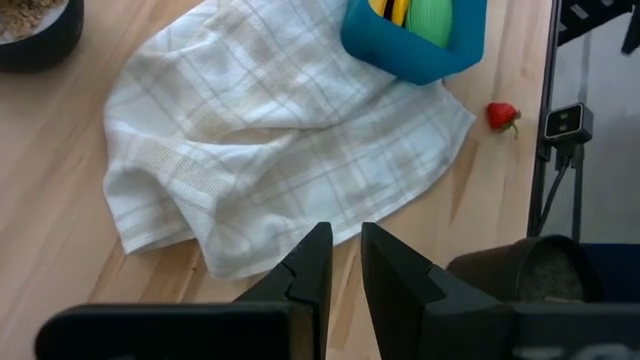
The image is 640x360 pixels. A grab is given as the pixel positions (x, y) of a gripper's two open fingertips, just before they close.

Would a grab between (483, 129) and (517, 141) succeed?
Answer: No

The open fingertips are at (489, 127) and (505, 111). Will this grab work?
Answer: Yes

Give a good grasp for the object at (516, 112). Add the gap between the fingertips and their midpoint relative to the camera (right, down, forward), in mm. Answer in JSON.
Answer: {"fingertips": [[486, 96], [508, 140]], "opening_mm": 64, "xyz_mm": [226, -82, 414]}

